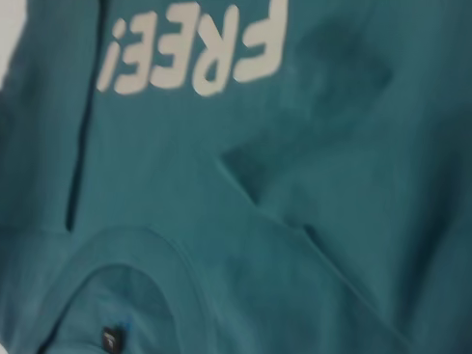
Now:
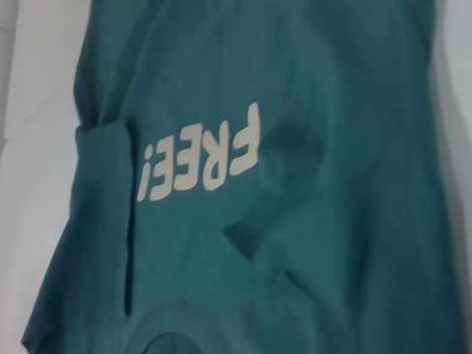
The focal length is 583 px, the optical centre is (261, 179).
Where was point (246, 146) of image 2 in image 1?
[262, 45]
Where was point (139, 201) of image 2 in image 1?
[99, 89]
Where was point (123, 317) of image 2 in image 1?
[62, 231]
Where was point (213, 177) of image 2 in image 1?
[209, 78]
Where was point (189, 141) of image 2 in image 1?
[179, 24]
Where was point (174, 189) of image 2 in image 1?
[150, 84]
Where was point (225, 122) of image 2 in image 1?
[234, 8]
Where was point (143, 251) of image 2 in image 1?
[98, 155]
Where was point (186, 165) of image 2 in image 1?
[171, 55]
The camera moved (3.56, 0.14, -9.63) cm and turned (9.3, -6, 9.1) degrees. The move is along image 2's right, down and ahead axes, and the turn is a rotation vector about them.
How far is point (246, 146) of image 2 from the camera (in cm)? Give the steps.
Same point in image 1: (262, 45)
Lens distortion: small
With the camera's turn undone = (262, 45) rotated by (-9.3, 6, -9.1) degrees = (309, 138)
Parallax in x = 309 - 246 = 63 px
Pixels from centre = 309 - 261 = 48 px
Depth = (focal length * move right - pixels from centre * move ahead) / parallax = (583 * 3.56 - 48 * (-9.63)) / 63 = (2075.48 - (-462.24)) / 63 = 2537.72 / 63 = 40.3 cm
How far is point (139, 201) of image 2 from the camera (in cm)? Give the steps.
Same point in image 1: (99, 89)
Lens distortion: small
With the camera's turn undone = (99, 89) rotated by (-9.3, 6, -9.1) degrees = (160, 206)
Parallax in x = 160 - 139 = 21 px
Pixels from centre = 160 - 261 = -101 px
Depth = (focal length * move right - pixels from centre * move ahead) / parallax = (583 * 3.56 - (-101) * (-9.63)) / 21 = (2075.48 - 972.63) / 21 = 1102.85 / 21 = 52.5 cm
